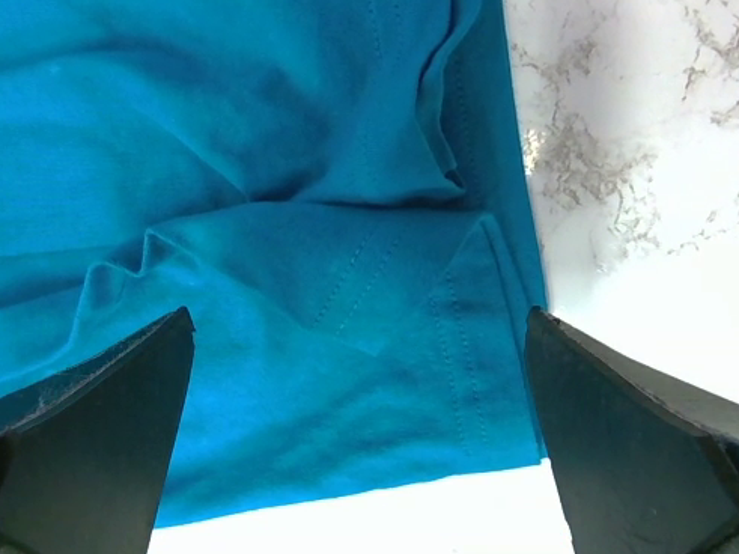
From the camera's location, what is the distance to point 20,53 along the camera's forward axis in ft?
0.54

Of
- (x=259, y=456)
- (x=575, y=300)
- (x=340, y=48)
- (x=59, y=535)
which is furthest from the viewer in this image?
(x=259, y=456)

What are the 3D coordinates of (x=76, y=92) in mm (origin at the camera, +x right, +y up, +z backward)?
(-84, 53, -164)

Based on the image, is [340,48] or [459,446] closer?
[340,48]

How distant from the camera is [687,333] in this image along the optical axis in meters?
0.17

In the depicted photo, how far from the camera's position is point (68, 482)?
89mm

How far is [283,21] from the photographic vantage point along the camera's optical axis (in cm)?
14.8

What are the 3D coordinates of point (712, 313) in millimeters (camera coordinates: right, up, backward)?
(96, -10, -165)

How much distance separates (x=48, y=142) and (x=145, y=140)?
31mm

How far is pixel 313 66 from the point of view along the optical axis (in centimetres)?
15.2

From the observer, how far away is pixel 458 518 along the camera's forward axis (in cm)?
20.5

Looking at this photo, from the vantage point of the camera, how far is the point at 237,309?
6.99 inches

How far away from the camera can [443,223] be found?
0.15 meters

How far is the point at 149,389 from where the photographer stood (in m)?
0.12

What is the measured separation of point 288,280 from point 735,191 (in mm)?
120

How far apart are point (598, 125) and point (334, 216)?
7.2 centimetres

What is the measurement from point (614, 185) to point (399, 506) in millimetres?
128

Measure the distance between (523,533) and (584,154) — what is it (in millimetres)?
129

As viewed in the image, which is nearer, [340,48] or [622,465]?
[622,465]

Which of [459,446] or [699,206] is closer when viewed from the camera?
[699,206]

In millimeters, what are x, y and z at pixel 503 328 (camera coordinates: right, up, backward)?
(39, -15, -171)

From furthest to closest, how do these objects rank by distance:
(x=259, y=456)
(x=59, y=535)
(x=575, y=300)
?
(x=259, y=456) → (x=575, y=300) → (x=59, y=535)

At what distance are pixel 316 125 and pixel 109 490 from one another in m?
0.10
